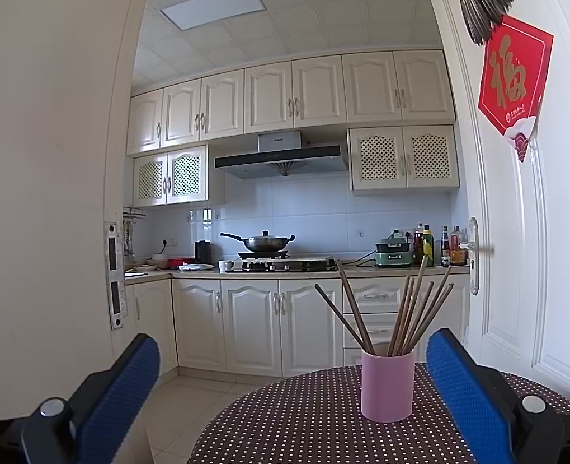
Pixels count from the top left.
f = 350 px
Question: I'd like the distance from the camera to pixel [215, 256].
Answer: 286 cm

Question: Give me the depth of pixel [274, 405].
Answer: 53 cm

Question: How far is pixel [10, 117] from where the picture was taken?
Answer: 25 cm

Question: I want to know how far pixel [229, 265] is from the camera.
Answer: 251 cm

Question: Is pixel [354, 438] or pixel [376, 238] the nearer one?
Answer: Pixel [354, 438]

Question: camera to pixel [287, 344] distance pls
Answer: 218 cm

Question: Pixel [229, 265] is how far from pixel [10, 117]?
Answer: 229 cm

